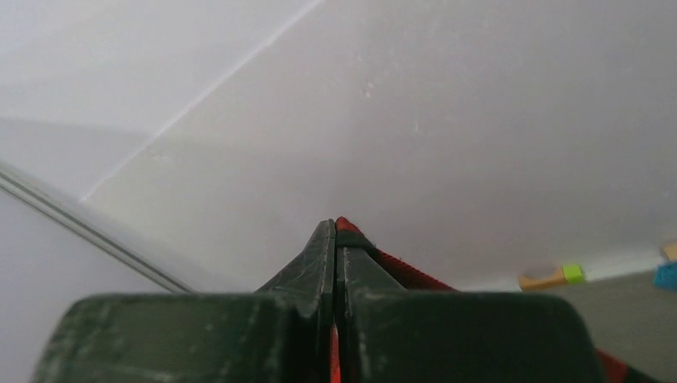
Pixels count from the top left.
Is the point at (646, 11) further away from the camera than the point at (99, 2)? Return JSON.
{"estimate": false}
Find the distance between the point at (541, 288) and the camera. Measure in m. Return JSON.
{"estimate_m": 0.634}
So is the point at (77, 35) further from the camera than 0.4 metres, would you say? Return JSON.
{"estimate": true}
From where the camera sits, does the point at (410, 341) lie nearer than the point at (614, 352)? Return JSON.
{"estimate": true}
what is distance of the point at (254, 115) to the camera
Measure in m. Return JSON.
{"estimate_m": 0.537}
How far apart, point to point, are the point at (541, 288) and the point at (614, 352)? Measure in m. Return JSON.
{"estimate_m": 0.144}
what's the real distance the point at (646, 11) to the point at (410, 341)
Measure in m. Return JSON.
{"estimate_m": 0.479}
